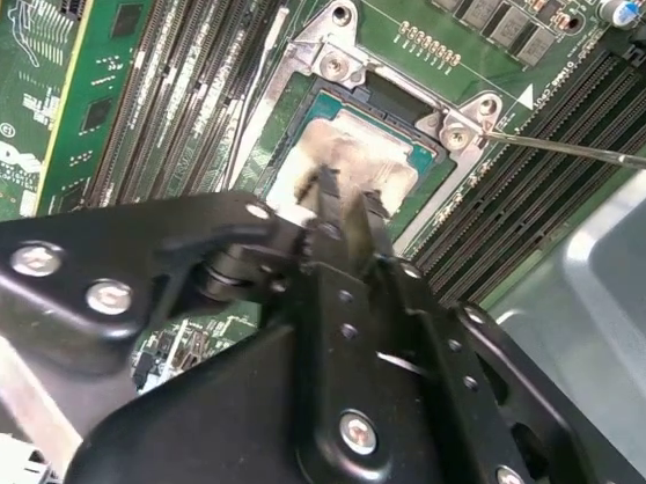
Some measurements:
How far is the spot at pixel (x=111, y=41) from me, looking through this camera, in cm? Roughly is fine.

~12 cm

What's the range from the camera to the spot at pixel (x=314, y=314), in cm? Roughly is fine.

~8 cm

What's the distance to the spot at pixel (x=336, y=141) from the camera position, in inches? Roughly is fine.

~6 in

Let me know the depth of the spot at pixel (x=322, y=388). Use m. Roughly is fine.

~0.07 m

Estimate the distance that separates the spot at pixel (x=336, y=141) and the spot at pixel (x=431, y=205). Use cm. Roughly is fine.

~5 cm

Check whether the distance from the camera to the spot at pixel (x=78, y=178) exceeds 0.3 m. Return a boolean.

false

